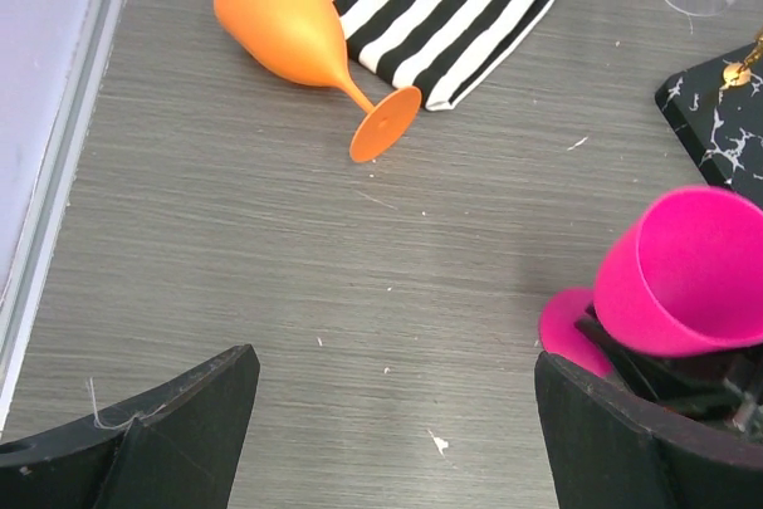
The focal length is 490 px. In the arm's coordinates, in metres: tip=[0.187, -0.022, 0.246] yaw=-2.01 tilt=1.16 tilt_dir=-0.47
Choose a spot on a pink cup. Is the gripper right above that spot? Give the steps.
Pink cup: pixel (699, 279)
Spot straight below the gripper: (378, 409)
Gap right in the picture ~ 0.188 m
Gap up in the picture ~ 0.070 m
Picture right, in the arm's axes = (cos(yaw), sin(yaw)) = (cos(-2.01), sin(-2.01)) = (-0.425, -0.905)
Picture up, in the arm's axes = (-sin(yaw), cos(yaw)) = (0.905, -0.425)
Move = gap right * picture right + gap up * picture up = 0.188 * (-0.425, -0.905) + 0.070 * (0.905, -0.425) = (-0.017, -0.200) m
Target = tip + move = (0.187, -0.022) + (-0.017, -0.200) = (0.170, -0.222) m
Distance to move = sqrt((-0.017)**2 + (-0.200)**2) = 0.201 m
Lined up (within 0.02 m)? 0.201 >= 0.02, so no
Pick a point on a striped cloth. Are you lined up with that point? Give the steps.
Striped cloth: pixel (440, 47)
Spot straight below the gripper: (378, 409)
Gap right in the picture ~ 0.050 m
Gap up in the picture ~ 0.321 m
Picture right, in the arm's axes = (cos(yaw), sin(yaw)) = (cos(-2.01), sin(-2.01)) = (-0.425, -0.905)
Picture up, in the arm's axes = (-sin(yaw), cos(yaw)) = (0.905, -0.425)
Move = gap right * picture right + gap up * picture up = 0.050 * (-0.425, -0.905) + 0.321 * (0.905, -0.425) = (0.269, -0.182) m
Target = tip + move = (0.187, -0.022) + (0.269, -0.182) = (0.456, -0.204) m
Distance to move = sqrt(0.269**2 + (-0.182)**2) = 0.325 m
Lined up (within 0.02 m)? 0.325 >= 0.02, so no
